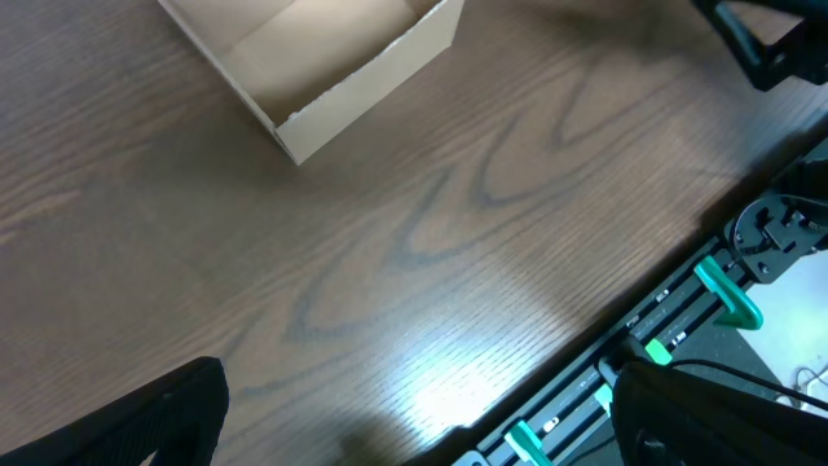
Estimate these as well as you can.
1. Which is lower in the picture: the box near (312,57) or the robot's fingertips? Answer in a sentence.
In the picture, the robot's fingertips appear lower than the box near (312,57).
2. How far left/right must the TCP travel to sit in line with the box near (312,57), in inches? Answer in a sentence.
The lateral move that lines the hand up with the box near (312,57) is 3.9 inches left.
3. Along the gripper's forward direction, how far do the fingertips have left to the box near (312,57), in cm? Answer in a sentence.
In the pointing direction, the distance still to close between the jaws and the box near (312,57) is 36.3 centimetres.
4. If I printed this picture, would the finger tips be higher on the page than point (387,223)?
No.
